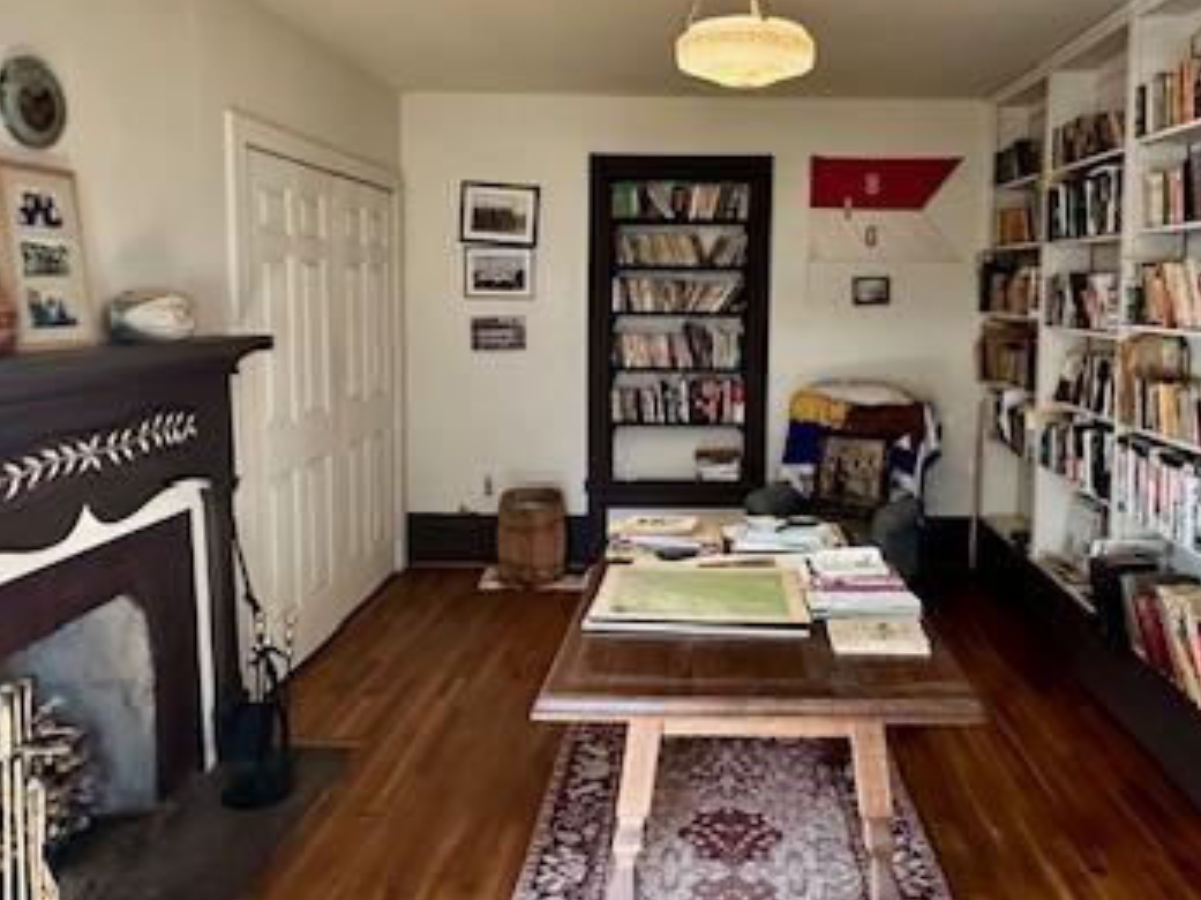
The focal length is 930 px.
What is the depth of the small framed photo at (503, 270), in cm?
466.6
